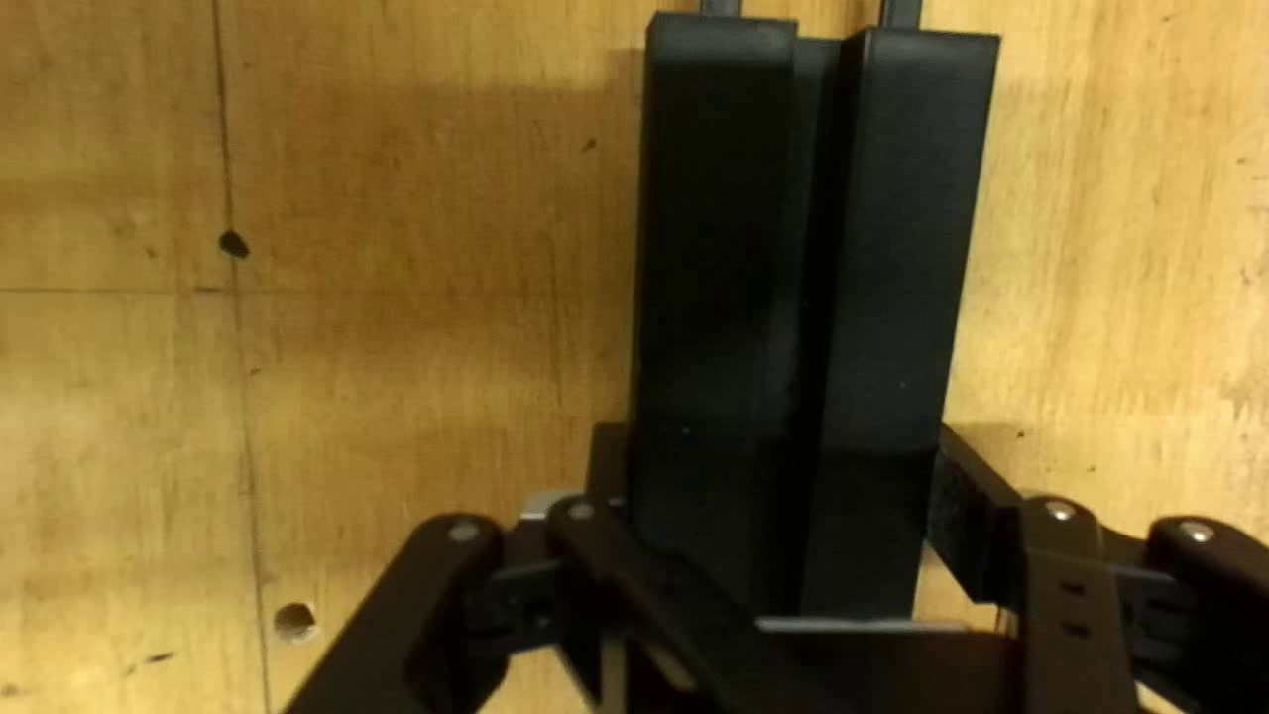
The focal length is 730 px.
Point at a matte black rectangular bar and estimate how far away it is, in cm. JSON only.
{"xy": [918, 75], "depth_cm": 13.1}
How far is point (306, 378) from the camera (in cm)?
16.7
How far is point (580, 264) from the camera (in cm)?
16.5
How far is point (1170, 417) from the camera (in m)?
0.18
